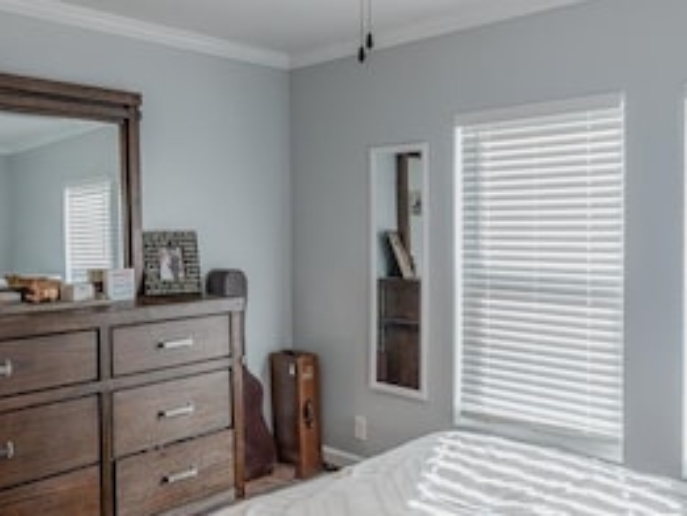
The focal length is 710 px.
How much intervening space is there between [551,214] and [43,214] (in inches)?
89.6

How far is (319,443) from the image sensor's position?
160 inches

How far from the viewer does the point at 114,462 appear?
2773mm

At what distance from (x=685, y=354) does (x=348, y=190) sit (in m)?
1.82

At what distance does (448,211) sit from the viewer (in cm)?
360

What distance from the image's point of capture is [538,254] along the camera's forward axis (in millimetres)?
3345

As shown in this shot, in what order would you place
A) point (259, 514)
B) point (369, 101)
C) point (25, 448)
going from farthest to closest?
1. point (369, 101)
2. point (25, 448)
3. point (259, 514)

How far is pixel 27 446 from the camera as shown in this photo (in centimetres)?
250

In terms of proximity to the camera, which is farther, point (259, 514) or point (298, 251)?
point (298, 251)

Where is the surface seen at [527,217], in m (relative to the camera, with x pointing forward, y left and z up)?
(3.37, -0.82, 0.19)

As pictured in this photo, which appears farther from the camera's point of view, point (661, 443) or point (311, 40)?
point (311, 40)

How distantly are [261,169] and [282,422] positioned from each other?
1.45 meters

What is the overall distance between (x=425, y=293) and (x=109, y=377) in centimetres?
167

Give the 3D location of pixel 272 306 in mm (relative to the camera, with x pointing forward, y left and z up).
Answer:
(4158, 440, -283)

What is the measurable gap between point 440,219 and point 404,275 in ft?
1.26

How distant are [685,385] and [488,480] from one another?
135 centimetres

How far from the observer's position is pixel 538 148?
10.9 feet

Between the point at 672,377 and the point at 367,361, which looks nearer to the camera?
the point at 672,377

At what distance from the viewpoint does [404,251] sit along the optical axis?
3857mm

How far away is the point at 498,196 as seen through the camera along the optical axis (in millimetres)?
3465

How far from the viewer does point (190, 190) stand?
372 cm

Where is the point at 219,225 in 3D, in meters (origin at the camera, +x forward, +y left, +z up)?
(3.86, 0.70, 0.18)

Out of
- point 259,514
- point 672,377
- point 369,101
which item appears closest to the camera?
point 259,514
